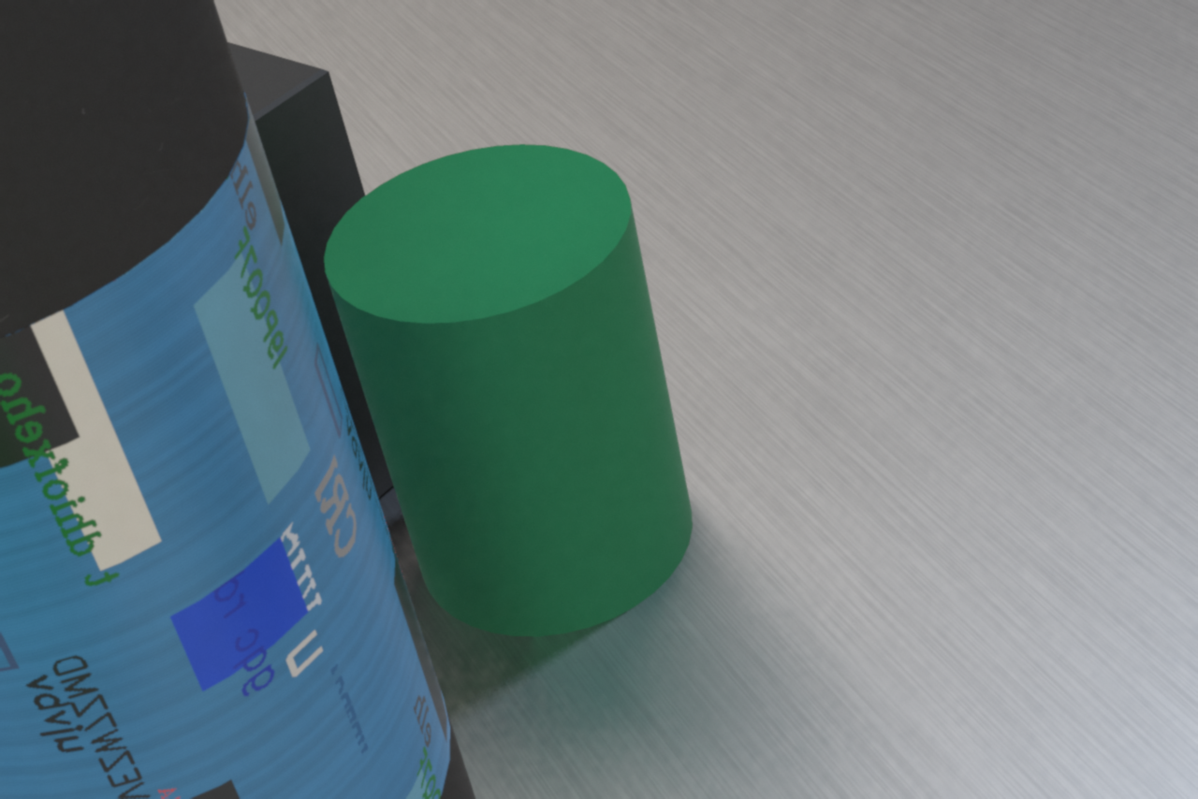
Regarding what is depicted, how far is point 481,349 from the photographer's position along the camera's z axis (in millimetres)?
330

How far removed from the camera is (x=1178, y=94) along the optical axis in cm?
48.1

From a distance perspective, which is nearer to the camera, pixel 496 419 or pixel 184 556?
pixel 184 556

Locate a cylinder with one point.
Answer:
(516, 384)

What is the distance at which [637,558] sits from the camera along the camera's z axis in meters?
0.369

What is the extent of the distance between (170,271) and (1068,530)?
208mm

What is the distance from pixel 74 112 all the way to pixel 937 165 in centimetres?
30.7

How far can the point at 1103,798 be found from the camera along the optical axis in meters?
0.320

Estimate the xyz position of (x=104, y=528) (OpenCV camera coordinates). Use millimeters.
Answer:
(-57, 15, 225)

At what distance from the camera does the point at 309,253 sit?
376 mm

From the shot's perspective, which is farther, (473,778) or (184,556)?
(473,778)

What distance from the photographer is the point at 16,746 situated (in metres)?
0.242

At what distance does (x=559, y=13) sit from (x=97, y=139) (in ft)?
1.248

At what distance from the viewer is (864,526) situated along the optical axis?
0.380m

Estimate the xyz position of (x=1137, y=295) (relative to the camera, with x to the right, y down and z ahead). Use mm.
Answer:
(116, -23, 422)

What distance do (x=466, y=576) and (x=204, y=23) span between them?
166 millimetres

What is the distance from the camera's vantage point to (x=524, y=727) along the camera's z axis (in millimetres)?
355

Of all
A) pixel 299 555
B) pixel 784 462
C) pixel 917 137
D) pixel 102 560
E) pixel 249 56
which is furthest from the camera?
pixel 917 137
